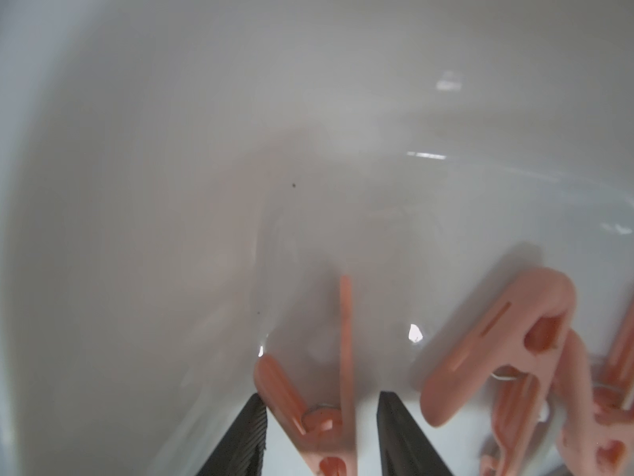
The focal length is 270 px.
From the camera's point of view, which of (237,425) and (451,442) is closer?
(237,425)

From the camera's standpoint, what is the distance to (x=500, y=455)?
93mm

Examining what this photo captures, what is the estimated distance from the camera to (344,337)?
0.10 metres

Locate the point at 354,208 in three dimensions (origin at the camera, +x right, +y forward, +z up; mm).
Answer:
(12, 85, 8)

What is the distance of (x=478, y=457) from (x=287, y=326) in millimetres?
91

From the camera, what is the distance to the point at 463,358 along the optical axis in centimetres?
8.8

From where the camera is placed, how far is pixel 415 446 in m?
0.07

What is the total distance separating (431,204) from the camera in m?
0.08

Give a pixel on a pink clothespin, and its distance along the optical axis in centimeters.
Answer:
[323, 415], 9.0 centimeters

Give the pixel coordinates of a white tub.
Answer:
(117, 165)

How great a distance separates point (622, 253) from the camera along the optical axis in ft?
0.26

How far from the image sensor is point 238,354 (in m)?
0.10

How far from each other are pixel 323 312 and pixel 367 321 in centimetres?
1.6

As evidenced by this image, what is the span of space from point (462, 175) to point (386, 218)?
25mm

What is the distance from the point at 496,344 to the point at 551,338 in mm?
16

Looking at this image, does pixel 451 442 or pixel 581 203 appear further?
pixel 451 442

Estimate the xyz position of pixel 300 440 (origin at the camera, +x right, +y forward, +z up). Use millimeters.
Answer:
(-6, 87, -64)

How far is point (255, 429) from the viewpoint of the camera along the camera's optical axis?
0.08 metres
